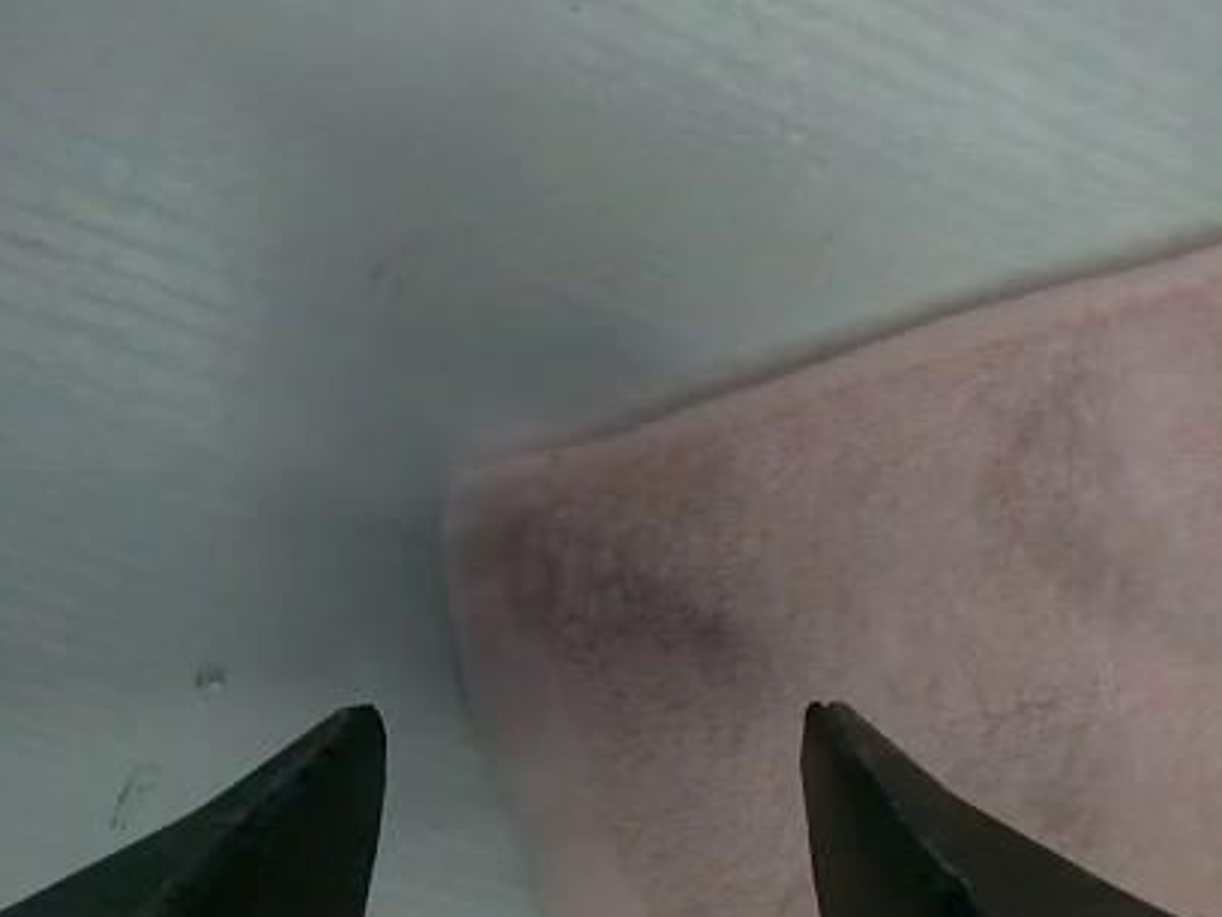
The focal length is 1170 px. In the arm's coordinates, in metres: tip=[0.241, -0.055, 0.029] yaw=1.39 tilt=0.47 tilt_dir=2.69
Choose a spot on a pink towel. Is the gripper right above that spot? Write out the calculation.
Pink towel: pixel (1202, 549)
Where the gripper would land: (587, 672)
Gap right in the picture ≈ 0.087 m
Gap up in the picture ≈ 0.014 m
Picture right, in the arm's axes = (cos(yaw), sin(yaw)) = (cos(1.39), sin(1.39)) = (0.180, 0.984)
Picture up, in the arm's axes = (-sin(yaw), cos(yaw)) = (-0.984, 0.180)
Move = gap right × picture right + gap up × picture up = 0.087 × (0.180, 0.984) + 0.014 × (-0.984, 0.180) = (0.002, 0.088) m
Goal = tip + move = (0.241, -0.055) + (0.002, 0.088) = (0.243, 0.033) m
Distance to move = √(0.002² + 0.088²) = 0.088 m
Lined up (within 0.02 m)? 0.088 ≥ 0.02, so no
